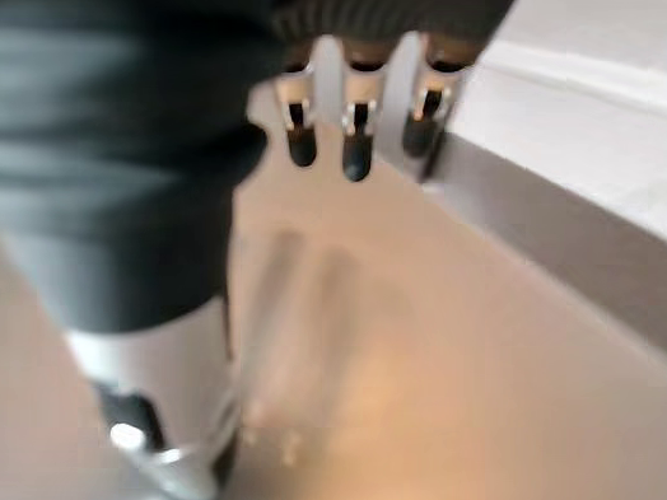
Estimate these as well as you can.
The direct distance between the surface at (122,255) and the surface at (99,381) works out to 3.6 cm.
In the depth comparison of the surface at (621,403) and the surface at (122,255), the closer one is the surface at (122,255).
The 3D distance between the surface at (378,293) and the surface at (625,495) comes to 12.7 cm.
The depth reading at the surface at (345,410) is 17.2 cm.
